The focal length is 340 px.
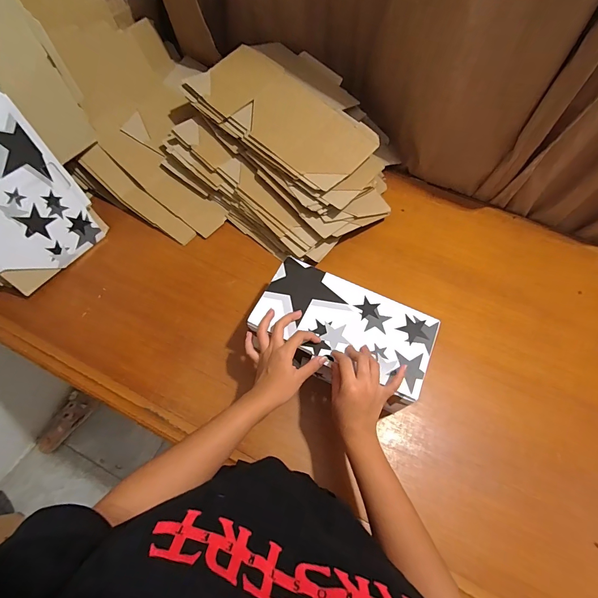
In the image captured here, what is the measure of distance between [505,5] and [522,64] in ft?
0.301

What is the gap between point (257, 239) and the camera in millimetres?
721

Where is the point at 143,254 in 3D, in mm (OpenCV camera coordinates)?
(-320, -92, 691)

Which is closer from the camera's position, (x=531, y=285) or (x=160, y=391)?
(x=160, y=391)

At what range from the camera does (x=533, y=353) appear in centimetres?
64.3

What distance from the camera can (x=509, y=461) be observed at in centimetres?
54.1

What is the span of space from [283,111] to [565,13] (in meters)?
0.460

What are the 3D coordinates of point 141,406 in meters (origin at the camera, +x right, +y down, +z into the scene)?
(-0.259, 0.176, 0.550)

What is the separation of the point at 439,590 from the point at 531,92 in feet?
2.362

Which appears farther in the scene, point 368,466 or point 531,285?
point 531,285

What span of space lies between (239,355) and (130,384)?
0.613 feet

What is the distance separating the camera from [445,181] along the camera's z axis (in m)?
0.806

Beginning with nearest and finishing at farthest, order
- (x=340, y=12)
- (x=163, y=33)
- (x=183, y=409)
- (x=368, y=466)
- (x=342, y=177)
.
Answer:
(x=368, y=466), (x=183, y=409), (x=342, y=177), (x=340, y=12), (x=163, y=33)

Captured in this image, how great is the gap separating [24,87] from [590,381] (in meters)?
1.110

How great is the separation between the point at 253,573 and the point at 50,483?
1.382m

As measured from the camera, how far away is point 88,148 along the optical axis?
695 millimetres

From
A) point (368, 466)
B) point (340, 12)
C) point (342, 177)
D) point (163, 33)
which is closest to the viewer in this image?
point (368, 466)

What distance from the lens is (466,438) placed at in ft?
1.818

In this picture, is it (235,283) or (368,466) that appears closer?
(368,466)

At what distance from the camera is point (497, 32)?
520mm

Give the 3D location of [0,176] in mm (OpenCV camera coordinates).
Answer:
(-488, -200, 547)

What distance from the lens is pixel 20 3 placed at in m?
0.538

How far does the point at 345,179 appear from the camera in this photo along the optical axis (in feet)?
2.198
